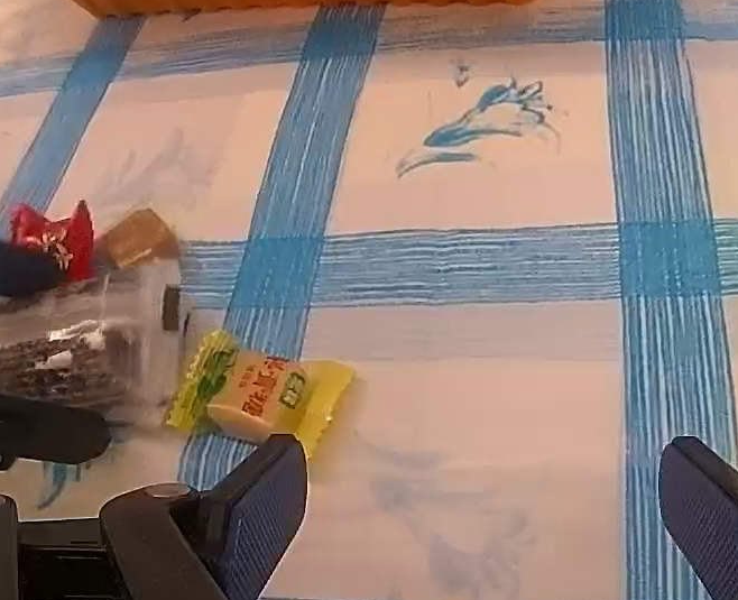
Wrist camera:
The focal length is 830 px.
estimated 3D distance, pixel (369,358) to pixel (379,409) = 0.017 m
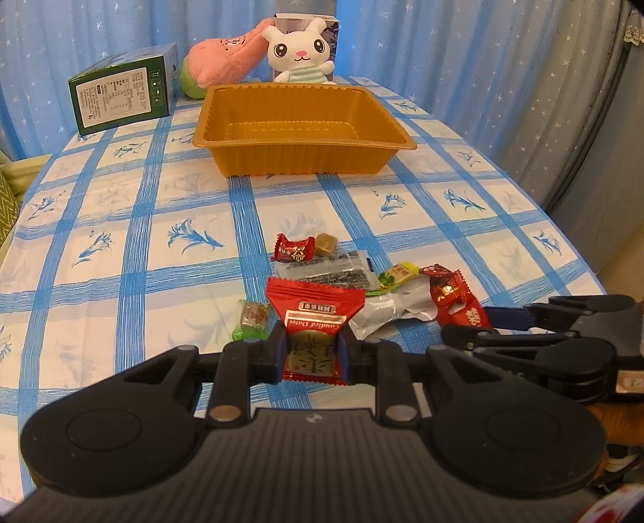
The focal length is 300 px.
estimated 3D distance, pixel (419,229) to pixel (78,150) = 0.589 m
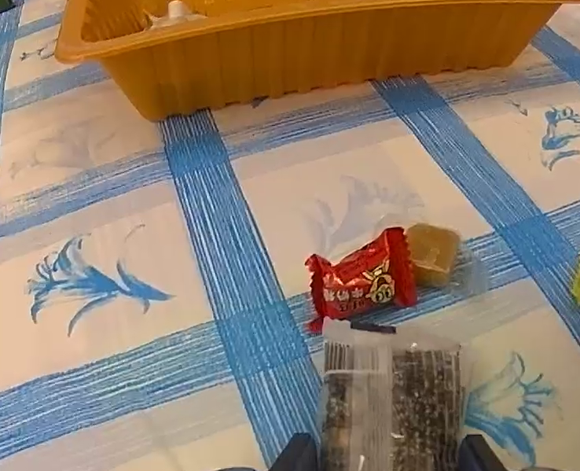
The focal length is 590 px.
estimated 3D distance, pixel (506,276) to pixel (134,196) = 0.167 m
